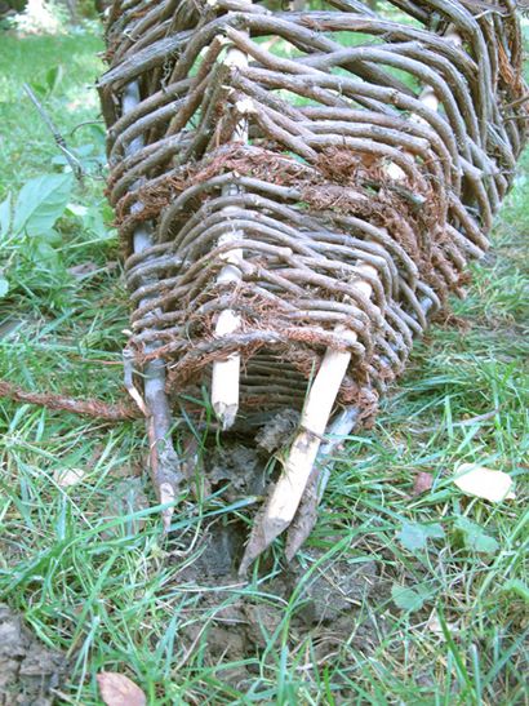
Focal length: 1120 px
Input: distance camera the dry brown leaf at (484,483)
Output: 0.926 metres
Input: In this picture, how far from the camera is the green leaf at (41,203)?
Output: 1.240 metres
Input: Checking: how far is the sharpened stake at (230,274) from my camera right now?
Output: 0.854 metres
